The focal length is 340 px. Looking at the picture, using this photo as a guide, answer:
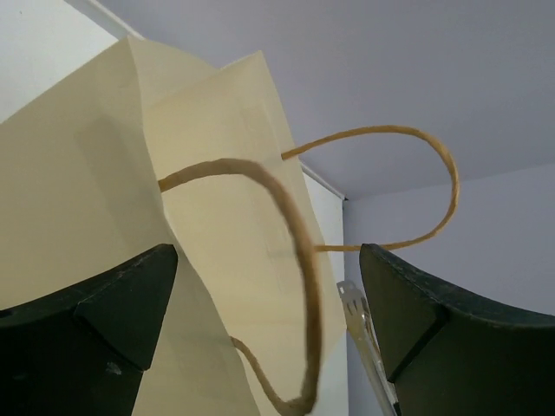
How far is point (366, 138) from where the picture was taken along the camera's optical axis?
712 mm

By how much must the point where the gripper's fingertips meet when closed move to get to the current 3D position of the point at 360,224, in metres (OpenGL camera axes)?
(0.244, -0.017, -0.856)

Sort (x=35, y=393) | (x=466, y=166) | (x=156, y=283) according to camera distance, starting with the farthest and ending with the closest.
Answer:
(x=466, y=166), (x=156, y=283), (x=35, y=393)

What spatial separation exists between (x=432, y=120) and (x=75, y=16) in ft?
1.921

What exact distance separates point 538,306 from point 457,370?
0.834 m

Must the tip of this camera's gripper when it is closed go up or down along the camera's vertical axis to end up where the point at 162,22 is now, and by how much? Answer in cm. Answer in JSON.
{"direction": "up", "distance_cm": 27.9}

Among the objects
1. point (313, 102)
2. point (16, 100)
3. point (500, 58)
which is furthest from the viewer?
point (313, 102)

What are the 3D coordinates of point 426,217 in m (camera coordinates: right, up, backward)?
(0.389, -0.014, -0.900)

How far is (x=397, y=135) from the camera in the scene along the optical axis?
27.46 inches

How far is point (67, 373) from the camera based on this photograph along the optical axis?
76mm

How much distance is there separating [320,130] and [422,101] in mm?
201

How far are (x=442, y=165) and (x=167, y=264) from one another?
2.645 feet

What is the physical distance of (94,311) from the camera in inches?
3.40

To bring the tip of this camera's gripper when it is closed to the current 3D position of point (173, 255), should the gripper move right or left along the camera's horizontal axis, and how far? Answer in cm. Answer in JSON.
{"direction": "left", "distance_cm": 4.1}

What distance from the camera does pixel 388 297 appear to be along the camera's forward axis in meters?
0.115

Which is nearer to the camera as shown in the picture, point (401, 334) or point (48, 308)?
point (48, 308)

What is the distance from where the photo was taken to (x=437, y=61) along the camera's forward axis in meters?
0.497

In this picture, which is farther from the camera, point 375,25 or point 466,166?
point 466,166

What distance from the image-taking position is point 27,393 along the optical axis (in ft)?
0.218

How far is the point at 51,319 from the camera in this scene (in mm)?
72

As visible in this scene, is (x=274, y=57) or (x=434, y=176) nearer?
(x=274, y=57)

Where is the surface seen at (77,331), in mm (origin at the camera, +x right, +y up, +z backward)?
(-48, -28, -79)

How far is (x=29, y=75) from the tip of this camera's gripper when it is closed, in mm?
353

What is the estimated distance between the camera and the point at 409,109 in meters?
0.613

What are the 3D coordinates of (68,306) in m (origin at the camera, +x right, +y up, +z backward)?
(-0.051, -0.022, -0.081)

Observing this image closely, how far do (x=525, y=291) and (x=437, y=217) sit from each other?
0.253m

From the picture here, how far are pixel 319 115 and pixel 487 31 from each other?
0.957ft
